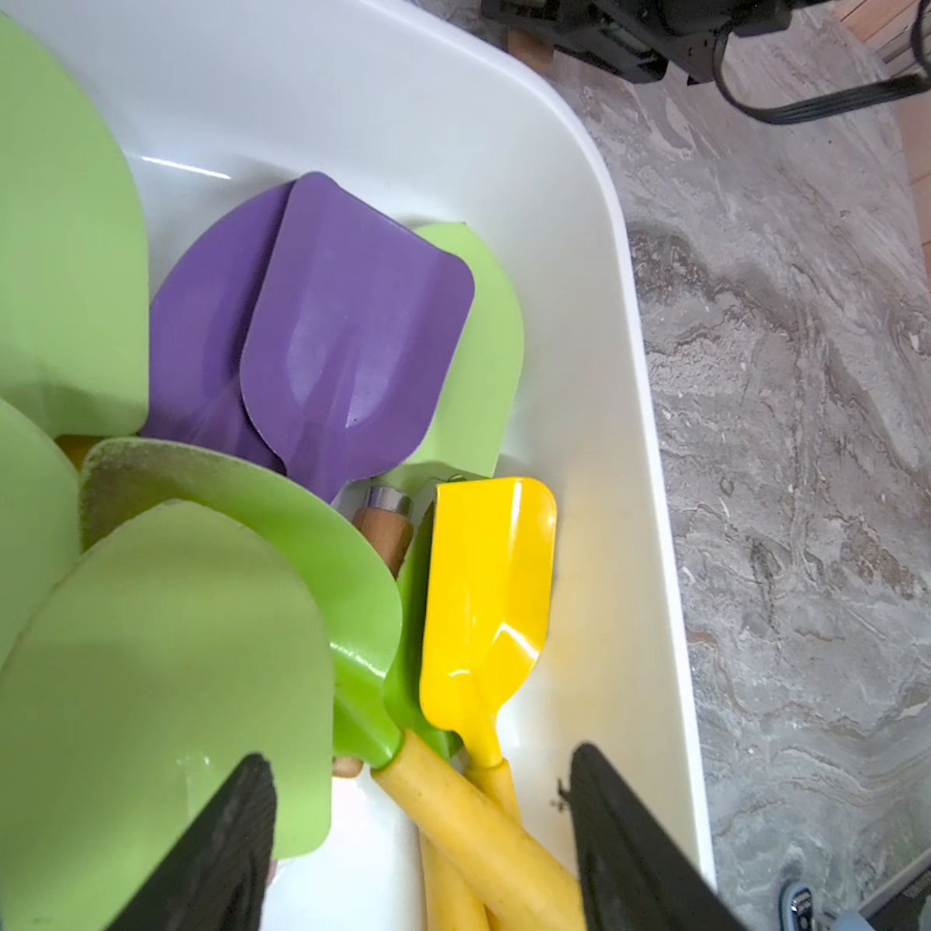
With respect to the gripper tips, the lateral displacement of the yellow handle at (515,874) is 2.8 cm to the right.
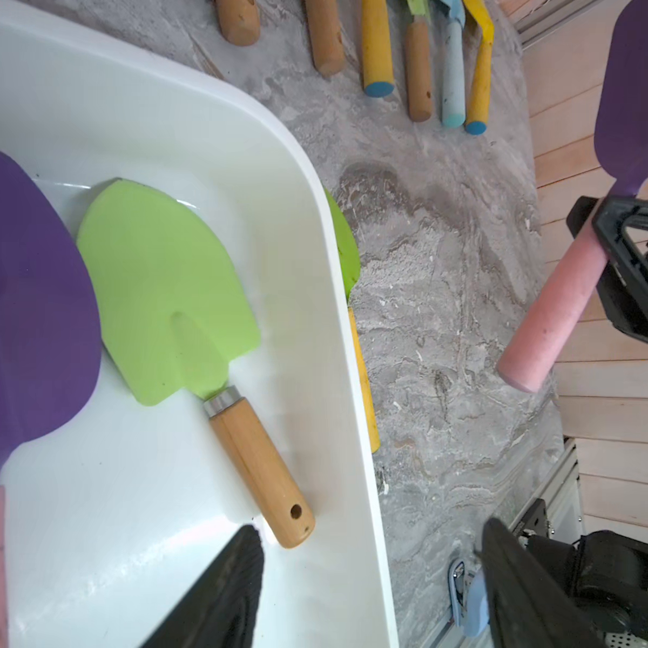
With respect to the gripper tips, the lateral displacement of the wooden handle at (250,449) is 6.3 cm to the left.
